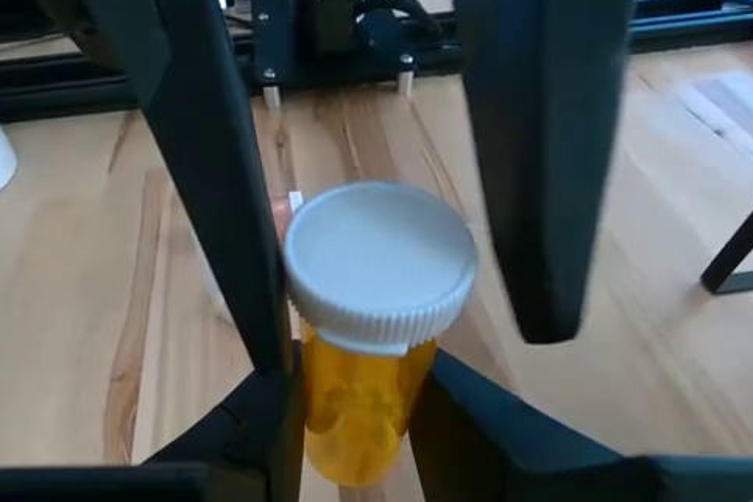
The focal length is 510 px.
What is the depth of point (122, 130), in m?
0.395
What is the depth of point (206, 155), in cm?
7.0
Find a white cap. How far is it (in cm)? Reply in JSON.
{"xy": [381, 247], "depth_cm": 7.3}
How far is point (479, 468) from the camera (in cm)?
6.7
